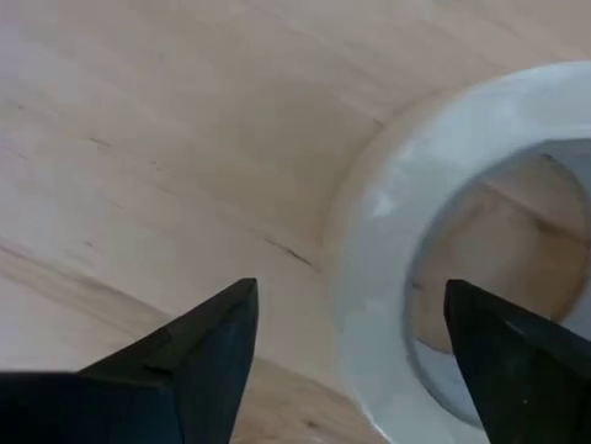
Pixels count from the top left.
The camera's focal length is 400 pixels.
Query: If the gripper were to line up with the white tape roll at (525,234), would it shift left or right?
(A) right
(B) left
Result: A
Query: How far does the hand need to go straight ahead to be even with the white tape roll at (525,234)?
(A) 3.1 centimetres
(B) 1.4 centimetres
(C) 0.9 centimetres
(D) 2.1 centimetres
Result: A
